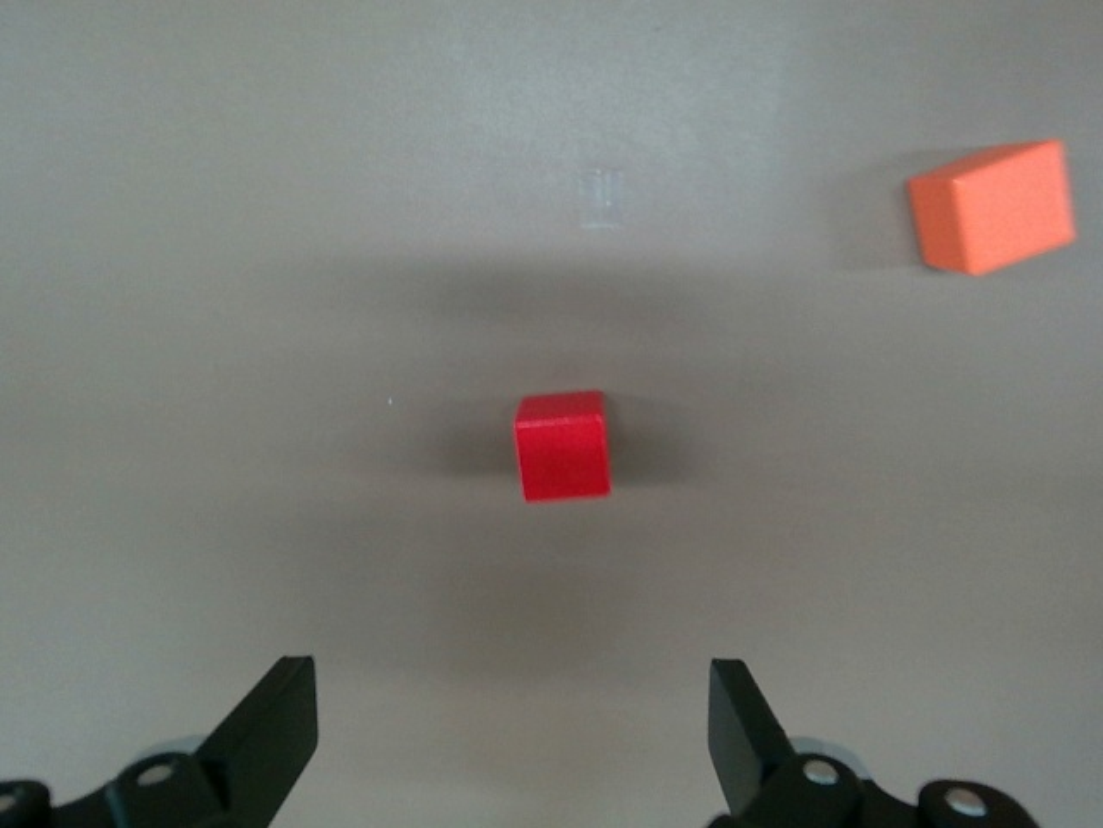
[request] Compared to 0.8 inches, is the red block at x=557, y=426 wider? Return JSON.
[reply] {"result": true}
[request] Where along the depth axis is the red block at x=557, y=426, counting from the camera (inches)? Return JSON.
[reply] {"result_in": 14.3}
